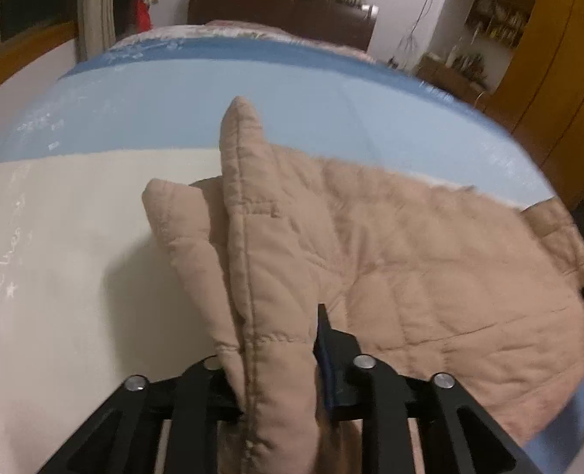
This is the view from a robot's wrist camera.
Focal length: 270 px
What depth would a depth sensor at the camera report for pixel (133, 236)?
A) 12.2cm
B) 7.9cm
C) 28.7cm
D) 18.7cm
D)
How much distance separates the camera from pixel (493, 274)?
A) 18.2cm
B) 5.6cm
C) 10.1cm
A)
Along the viewing direction, how far away is the jacket near (418, 270)?
A) 5.5cm
B) 3.2cm
C) 9.6cm
D) 16.7cm
D)
In this picture, how far from the camera is the bed near (72, 279)?
A) 15.2cm
B) 9.3cm
A)
